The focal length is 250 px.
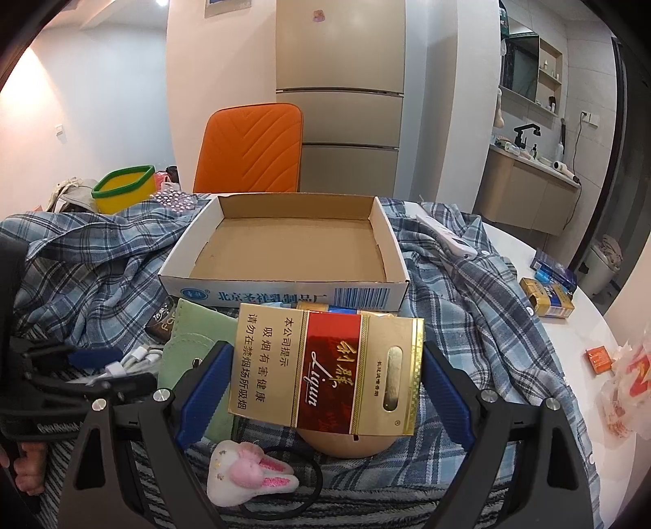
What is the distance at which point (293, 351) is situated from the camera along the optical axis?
10.5 cm

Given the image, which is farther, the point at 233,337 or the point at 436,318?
the point at 436,318

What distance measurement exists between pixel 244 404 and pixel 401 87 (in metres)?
1.091

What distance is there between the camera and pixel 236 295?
21.9 cm

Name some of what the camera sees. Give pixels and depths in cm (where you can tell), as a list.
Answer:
- desk (564, 346)
- yellow basket (126, 189): 31.9 cm
- white plush bunny (244, 480): 8.8 cm
- orange chair (252, 151): 58.9 cm

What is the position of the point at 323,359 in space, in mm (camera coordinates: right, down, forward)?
(-1, 36, 103)

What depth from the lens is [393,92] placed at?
30.60 inches

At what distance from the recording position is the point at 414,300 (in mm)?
241

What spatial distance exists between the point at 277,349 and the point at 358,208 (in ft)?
0.945

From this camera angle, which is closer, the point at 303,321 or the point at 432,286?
the point at 303,321

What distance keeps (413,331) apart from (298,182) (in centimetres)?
54.8

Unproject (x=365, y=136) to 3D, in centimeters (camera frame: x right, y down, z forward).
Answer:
(16.6, -56.6, 91.0)

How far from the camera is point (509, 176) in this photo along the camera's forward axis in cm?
96.0

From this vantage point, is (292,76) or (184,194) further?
(292,76)

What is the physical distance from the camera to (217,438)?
0.410 ft

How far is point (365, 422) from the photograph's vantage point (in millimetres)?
92

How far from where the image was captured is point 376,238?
1.054 ft

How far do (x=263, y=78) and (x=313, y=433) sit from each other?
5.414 ft
